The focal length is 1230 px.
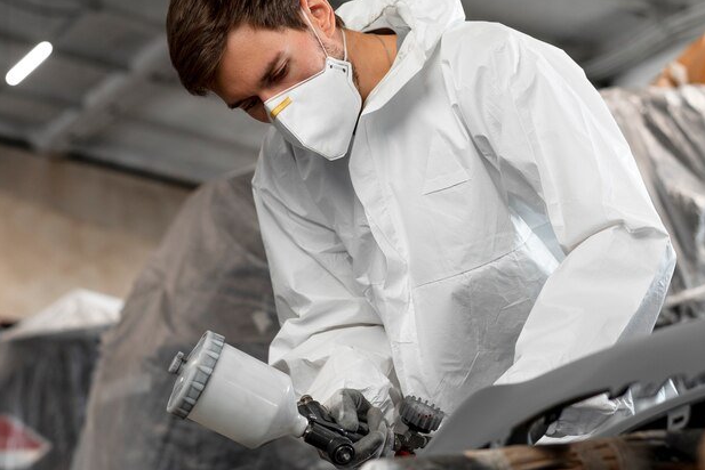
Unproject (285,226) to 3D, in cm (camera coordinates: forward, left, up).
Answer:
(221, 12, 2)

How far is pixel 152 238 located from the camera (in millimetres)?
11498

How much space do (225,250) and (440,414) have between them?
1.99 m

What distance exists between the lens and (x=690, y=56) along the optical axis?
4.44 metres

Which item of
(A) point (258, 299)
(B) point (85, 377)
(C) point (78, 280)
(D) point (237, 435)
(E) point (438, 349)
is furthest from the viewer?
(C) point (78, 280)

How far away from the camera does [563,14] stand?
8.25 m

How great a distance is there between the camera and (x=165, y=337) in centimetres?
349

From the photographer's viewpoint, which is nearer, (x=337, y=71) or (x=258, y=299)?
(x=337, y=71)

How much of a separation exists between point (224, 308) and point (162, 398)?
31 cm

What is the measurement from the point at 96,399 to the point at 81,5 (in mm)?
4514

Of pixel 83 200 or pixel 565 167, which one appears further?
pixel 83 200

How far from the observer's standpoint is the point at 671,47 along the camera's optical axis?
8330 millimetres

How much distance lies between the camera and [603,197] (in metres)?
1.57

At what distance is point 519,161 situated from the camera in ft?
5.62

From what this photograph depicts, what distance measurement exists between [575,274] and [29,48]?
7781 mm

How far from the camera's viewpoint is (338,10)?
223cm

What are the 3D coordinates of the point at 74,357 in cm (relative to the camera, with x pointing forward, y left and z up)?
(535, 120, -53)

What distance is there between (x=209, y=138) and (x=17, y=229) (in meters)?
1.94

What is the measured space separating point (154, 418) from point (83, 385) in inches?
80.2

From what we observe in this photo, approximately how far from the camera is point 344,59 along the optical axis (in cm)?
200

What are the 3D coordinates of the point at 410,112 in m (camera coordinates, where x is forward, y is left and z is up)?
(1.92, -0.09, 0.19)

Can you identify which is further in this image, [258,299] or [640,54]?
[640,54]

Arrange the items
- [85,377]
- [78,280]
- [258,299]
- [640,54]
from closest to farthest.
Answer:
1. [258,299]
2. [85,377]
3. [640,54]
4. [78,280]
